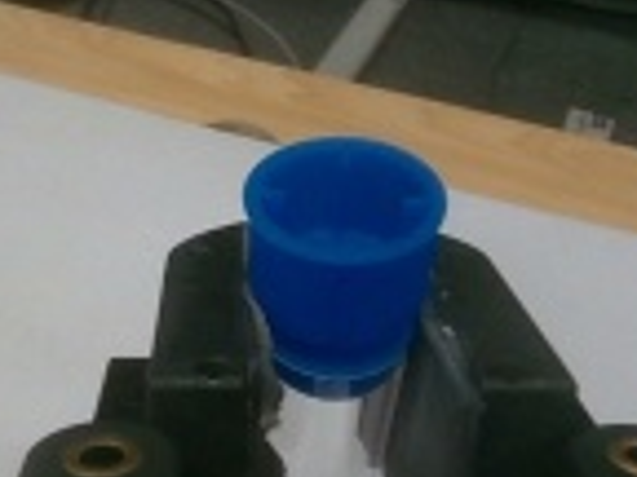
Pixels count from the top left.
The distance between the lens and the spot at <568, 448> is 7 centimetres.
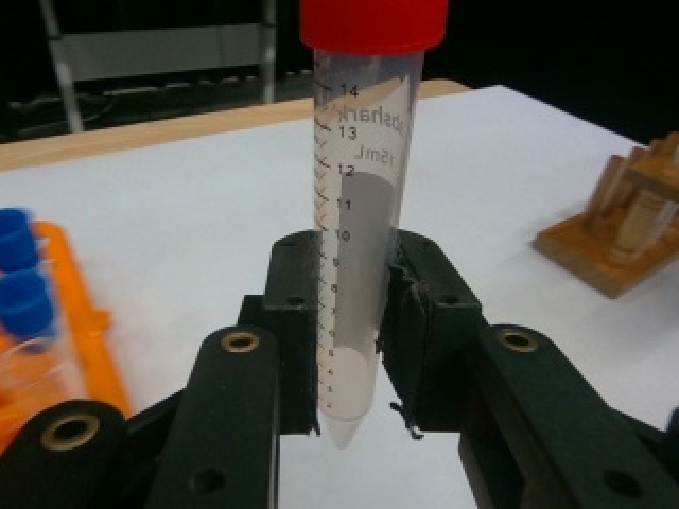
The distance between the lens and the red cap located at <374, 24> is 6 centimetres.
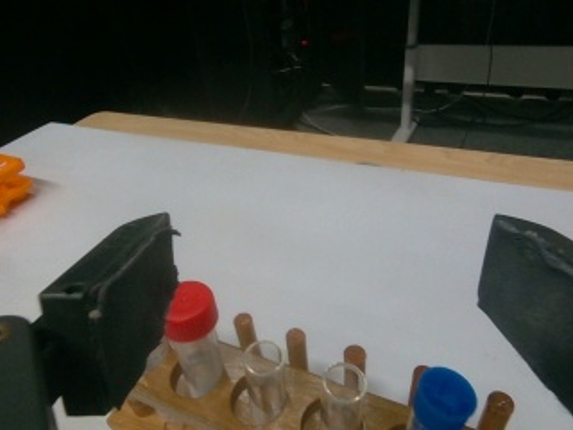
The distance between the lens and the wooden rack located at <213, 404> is 15 centimetres.
